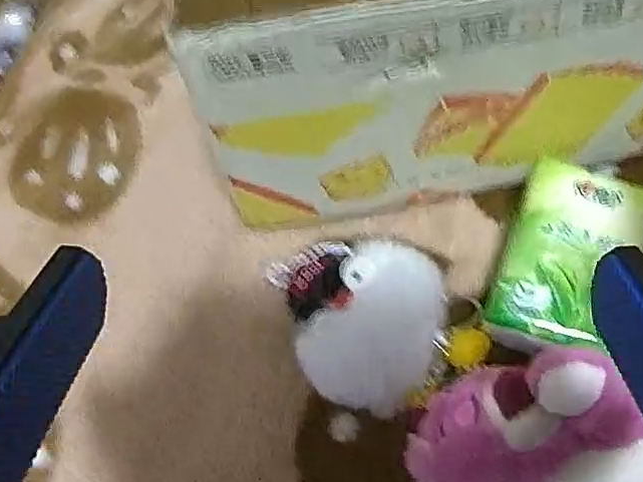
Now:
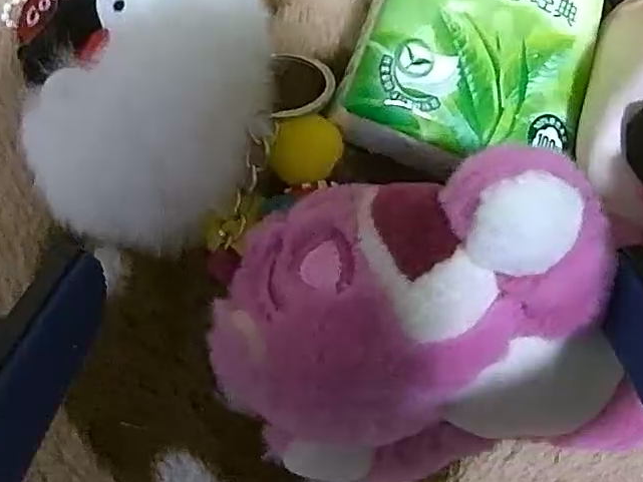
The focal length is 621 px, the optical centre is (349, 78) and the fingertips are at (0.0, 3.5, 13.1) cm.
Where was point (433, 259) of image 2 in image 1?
[519, 408]
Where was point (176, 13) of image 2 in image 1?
[392, 279]
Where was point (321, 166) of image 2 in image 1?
[476, 356]
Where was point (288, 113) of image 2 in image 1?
[456, 328]
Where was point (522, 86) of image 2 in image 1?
[590, 298]
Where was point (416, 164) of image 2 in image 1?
[527, 350]
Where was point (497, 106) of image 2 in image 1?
[575, 311]
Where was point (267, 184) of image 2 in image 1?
[445, 369]
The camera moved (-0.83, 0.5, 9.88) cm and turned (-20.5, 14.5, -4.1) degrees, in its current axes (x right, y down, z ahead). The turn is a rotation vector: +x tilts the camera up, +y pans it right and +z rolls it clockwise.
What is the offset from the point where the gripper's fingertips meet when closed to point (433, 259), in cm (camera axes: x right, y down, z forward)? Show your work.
Match in image 1: (519, 408)
Lens distortion: too large to triangulate
Depth by eye ≈ 8.9 cm
Right of the camera = (x - centre x) × depth / focal length = (433 - 349) × 8.9 / 621 = 1.2 cm
Down from the camera = (y - centre y) × depth / focal length = (259 - 78) × 8.9 / 621 = 2.6 cm
Offset = (right, down, depth) - fingertips = (1.2, 2.6, 8.9) - (0.0, 3.5, 13.1) = (1.2, -0.9, -4.2) cm
Would the fingertips close on that exact spot? no
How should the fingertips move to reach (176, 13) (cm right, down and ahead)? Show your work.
Match in image 1: (392, 279)
Lens distortion: too large to triangulate
Depth by eye ≈ 11.3 cm
Right of the camera ≈ -3.3 cm
Down from the camera ≈ -1.2 cm
Offset = (right, down, depth) - fingertips = (-3.3, -1.2, 11.3) - (0.0, 3.5, 13.1) = (-3.3, -4.7, -1.8) cm
Would the fingertips close on that exact spot? no
